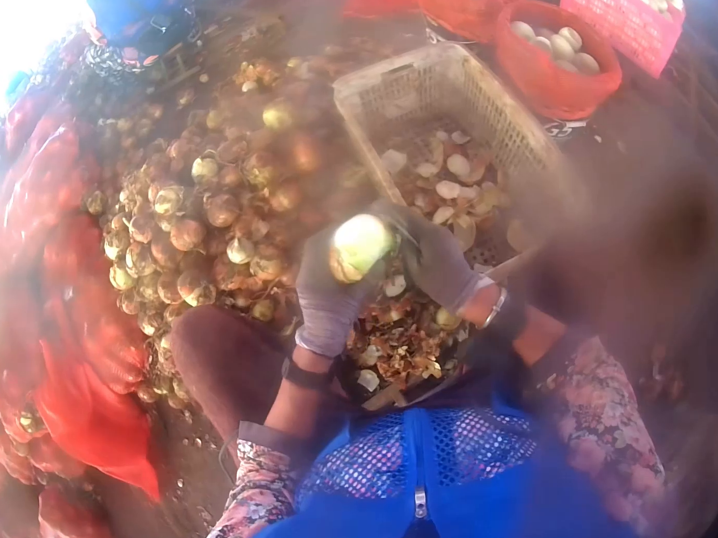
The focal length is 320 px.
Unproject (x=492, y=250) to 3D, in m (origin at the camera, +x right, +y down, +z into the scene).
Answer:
(0.333, -0.042, 0.747)

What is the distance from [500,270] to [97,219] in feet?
4.080

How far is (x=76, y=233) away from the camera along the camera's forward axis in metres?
0.801

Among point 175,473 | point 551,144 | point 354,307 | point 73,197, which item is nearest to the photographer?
point 354,307

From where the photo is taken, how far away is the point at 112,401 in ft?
2.212

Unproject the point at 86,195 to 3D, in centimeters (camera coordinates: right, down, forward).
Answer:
(-101.0, -26.2, 84.5)

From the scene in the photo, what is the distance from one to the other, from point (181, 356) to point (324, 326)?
21.7 cm

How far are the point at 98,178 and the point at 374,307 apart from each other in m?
1.154

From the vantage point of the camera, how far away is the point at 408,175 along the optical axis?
2.595 feet

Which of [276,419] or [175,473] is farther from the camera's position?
[175,473]

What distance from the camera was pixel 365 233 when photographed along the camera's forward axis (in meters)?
0.336

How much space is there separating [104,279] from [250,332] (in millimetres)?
648

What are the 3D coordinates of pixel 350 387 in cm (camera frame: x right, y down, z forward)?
(-1.4, 27.9, 72.0)

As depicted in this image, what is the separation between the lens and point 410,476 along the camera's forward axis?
0.228m

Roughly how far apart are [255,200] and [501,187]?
0.625 metres

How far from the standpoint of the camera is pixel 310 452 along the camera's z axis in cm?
33.2

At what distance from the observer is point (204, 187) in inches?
28.02

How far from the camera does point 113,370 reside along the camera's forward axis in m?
0.684

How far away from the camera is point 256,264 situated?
2.376 feet

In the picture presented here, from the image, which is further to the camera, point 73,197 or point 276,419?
point 73,197

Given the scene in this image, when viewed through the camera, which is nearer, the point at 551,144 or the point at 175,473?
the point at 551,144

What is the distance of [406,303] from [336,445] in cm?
45.5

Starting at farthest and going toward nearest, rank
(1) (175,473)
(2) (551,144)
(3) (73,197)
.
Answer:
(3) (73,197) > (1) (175,473) > (2) (551,144)
